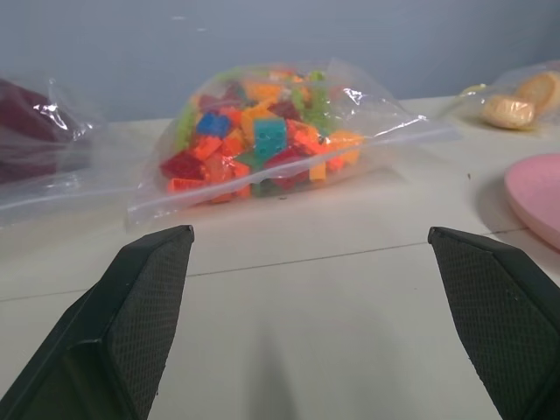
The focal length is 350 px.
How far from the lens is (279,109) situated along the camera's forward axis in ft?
1.25

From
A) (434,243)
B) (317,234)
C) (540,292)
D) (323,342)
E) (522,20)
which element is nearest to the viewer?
(540,292)

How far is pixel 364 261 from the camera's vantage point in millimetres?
256

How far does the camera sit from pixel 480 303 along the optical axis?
0.08 m

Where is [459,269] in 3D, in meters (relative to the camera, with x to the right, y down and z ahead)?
(0.045, 0.014, 0.087)

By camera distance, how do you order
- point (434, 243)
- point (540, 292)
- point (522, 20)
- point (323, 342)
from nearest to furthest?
point (540, 292)
point (434, 243)
point (323, 342)
point (522, 20)

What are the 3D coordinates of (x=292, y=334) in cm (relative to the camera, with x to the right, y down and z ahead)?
(0.7, 7.1, 20.0)

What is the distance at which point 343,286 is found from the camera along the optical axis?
0.764ft

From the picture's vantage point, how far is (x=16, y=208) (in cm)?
30.8

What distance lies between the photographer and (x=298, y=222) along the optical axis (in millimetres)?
301

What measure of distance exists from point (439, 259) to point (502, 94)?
0.53 metres

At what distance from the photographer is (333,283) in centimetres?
23.6

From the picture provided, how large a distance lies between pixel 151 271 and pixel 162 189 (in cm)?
27.9

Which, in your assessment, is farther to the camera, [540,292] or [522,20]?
[522,20]

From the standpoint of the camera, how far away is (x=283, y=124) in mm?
335

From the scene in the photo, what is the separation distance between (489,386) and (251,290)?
174 millimetres

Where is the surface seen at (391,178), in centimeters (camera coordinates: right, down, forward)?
(11.4, -3.4, 35.6)

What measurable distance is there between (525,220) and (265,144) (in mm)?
228

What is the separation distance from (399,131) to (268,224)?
0.15 metres

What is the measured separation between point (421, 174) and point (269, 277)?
0.21 meters

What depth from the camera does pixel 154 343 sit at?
0.233 ft

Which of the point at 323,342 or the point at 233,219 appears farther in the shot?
the point at 233,219
